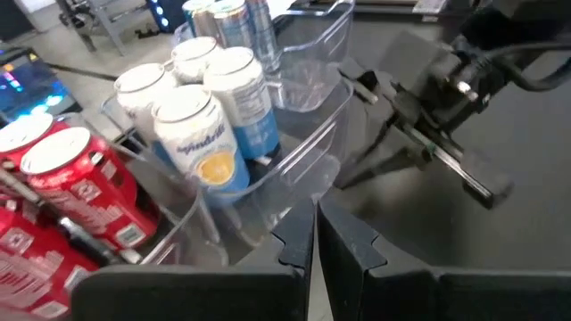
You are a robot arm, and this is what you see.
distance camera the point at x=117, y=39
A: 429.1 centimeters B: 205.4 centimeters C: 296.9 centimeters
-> C
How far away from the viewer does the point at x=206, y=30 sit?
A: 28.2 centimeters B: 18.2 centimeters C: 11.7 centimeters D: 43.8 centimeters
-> D
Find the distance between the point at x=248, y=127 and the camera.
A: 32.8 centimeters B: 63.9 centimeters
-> A
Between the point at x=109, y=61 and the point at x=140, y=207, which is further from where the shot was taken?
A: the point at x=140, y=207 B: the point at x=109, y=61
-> B
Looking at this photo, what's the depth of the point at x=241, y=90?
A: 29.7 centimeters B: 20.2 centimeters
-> A
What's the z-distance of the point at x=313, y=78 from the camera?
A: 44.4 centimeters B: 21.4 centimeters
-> A
